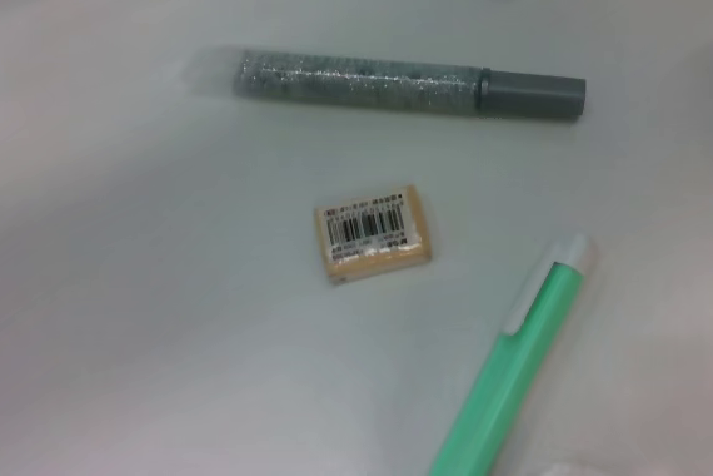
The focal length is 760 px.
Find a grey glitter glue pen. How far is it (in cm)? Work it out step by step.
Position in the image: (408, 85)
Opposite edges: (190, 70), (585, 101)
Apparent size = sqrt((585 - 190)^2 + (101 - 70)^2) = 396 px
Actual size: about 13.1 cm
Distance from the camera = focal length * actual size / apparent size = 760 * 13.1 / 396 = 25.1 cm
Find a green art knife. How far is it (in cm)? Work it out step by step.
Position in the image: (514, 370)
Opposite edges: (493, 349), (537, 371)
Apparent size = sqrt((537 - 493)^2 + (371 - 349)^2) = 49 px
Actual size: about 1.3 cm
Distance from the camera = focal length * actual size / apparent size = 760 * 1.3 / 49 = 20.2 cm
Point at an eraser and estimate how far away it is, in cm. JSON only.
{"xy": [373, 233], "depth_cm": 22.0}
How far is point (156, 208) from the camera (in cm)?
24.1
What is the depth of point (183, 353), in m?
0.224
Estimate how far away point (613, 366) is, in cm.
21.2
